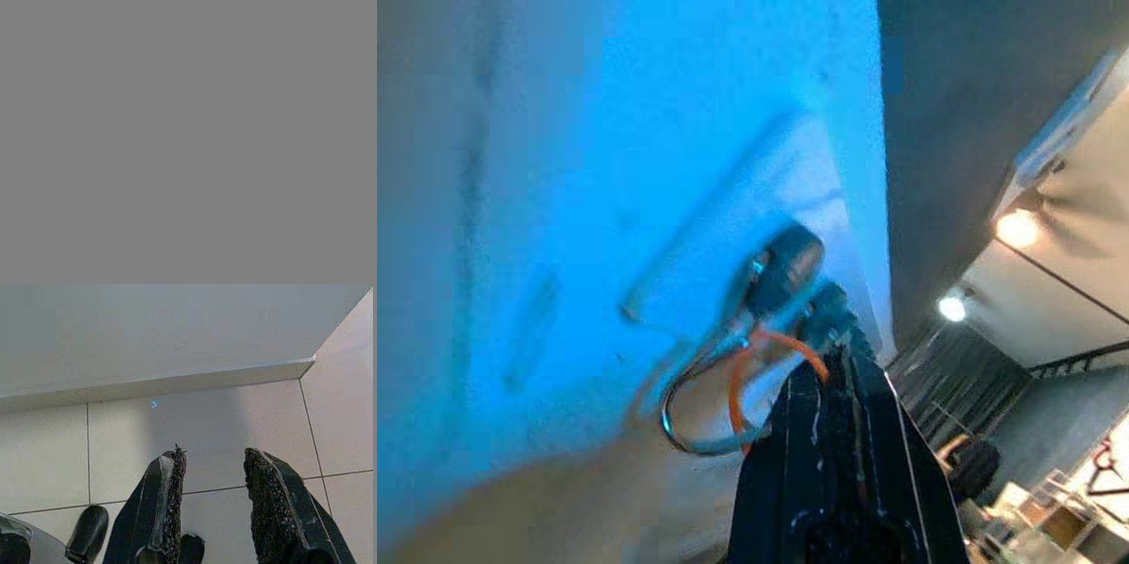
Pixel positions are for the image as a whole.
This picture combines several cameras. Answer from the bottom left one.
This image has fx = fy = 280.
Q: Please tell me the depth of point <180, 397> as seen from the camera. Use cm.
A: 76 centimeters.
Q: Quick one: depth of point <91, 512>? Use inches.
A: 26 inches.
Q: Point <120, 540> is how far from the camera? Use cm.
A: 7 centimeters.
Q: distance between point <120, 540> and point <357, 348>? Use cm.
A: 92 centimeters.
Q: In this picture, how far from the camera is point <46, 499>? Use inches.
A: 27 inches.
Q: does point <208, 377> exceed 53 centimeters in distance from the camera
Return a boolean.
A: True
